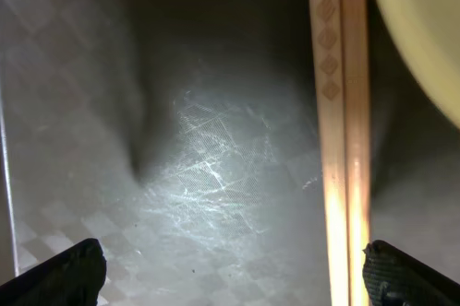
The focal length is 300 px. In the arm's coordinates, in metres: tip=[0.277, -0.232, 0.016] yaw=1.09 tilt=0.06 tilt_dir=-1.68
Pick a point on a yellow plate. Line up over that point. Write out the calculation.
Yellow plate: at (454, 23)
Where the gripper would land: (231, 213)
Error right in the image: about 0.058 m
Error up in the image: about 0.068 m
Image right, in the arm's axes = (cos(yaw), sin(yaw)) = (cos(1.09), sin(1.09)) = (0.462, 0.887)
Image up, in the arm's axes = (-sin(yaw), cos(yaw)) = (-0.887, 0.462)
Move = error right * image right + error up * image up = 0.058 * (0.462, 0.887) + 0.068 * (-0.887, 0.462) = (-0.034, 0.083) m
New position = tip + move = (0.277, -0.232) + (-0.034, 0.083) = (0.243, -0.149) m
Length of the move = sqrt((-0.034)^2 + 0.083^2) = 0.090 m
Lined up to begin with (within 0.02 m)? 0.090 >= 0.02, so no
